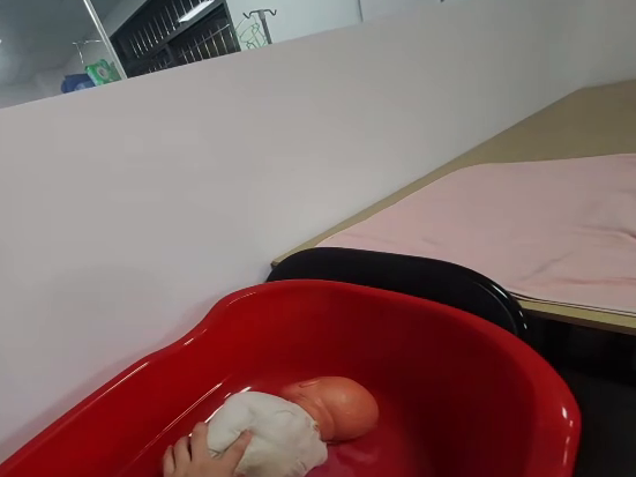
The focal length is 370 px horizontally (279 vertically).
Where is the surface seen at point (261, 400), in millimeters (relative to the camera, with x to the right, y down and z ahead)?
(-70, 296, 490)

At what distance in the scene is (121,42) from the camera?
10.277 ft

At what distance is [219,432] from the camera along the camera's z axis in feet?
1.420

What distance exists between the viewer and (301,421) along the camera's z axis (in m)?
0.496

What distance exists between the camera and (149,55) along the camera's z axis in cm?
316.1

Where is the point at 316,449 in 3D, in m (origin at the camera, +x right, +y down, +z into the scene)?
(0.002, 0.379, 0.497)

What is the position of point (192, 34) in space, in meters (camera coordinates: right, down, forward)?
(-0.919, -1.978, 2.799)

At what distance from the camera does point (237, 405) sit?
1.548ft

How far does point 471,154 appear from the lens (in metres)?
1.330

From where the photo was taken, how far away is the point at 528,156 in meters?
1.488

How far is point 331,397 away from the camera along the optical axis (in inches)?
21.28

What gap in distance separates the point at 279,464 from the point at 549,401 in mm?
306

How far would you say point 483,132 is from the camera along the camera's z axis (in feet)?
4.381

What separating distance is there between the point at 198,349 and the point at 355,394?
25.0 cm
